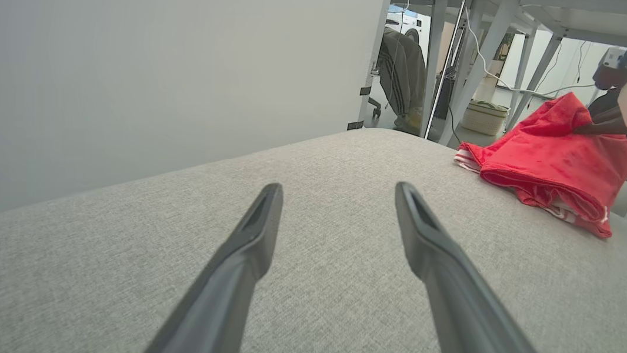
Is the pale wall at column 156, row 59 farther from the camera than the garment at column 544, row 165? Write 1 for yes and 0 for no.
1
